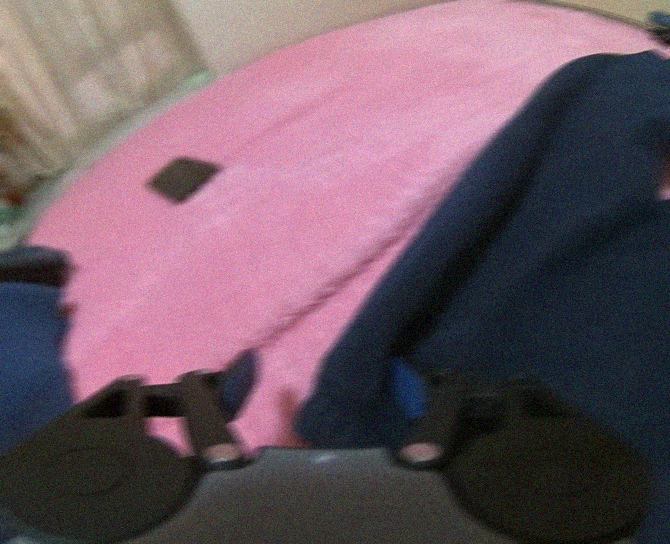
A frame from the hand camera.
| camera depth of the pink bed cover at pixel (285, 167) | 35 centimetres |
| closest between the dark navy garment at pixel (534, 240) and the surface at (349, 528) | The surface at (349, 528) |
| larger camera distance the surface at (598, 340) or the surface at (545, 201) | The surface at (545, 201) |
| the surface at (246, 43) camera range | 89 centimetres |
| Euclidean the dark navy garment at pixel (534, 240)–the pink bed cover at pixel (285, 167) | 26 centimetres |
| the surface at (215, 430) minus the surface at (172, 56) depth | -127 centimetres |
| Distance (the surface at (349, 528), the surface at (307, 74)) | 69 centimetres |
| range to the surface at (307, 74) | 58 centimetres |
